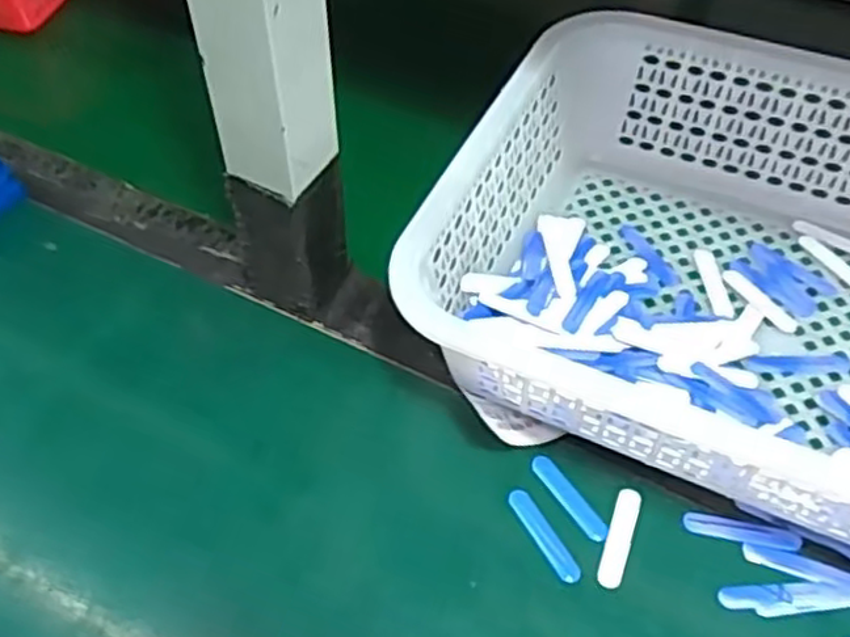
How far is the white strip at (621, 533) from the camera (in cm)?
38.6
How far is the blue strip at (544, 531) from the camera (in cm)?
39.0
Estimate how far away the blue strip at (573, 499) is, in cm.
39.8
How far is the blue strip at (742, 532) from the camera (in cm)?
38.4
